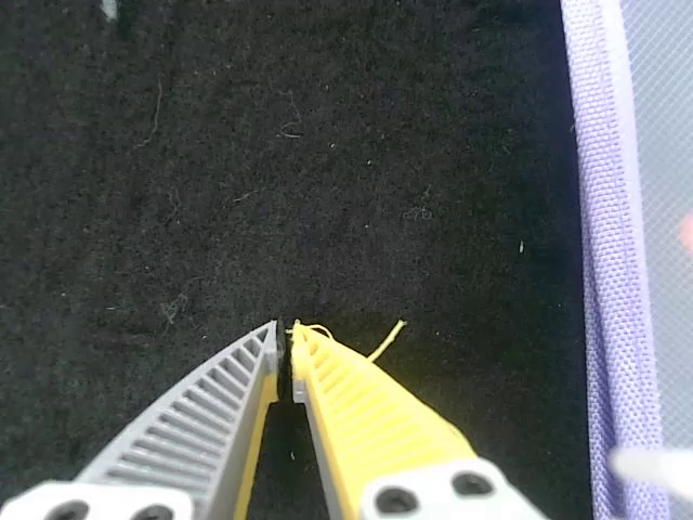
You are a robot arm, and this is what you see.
**Tell me the distance between the camera and pixel (154, 22). Measure in m. Just the number.**
0.134

**Tell me how far into the scene pixel (338, 163) sits, measured from the camera. Measure in m. Just the number.**
0.135

**quick q: pixel (554, 481) under 0.07 m from the cam? (yes/no)**
No.

**How far is pixel (195, 100) from me, looking through this camera, in m? Just the number.**
0.134

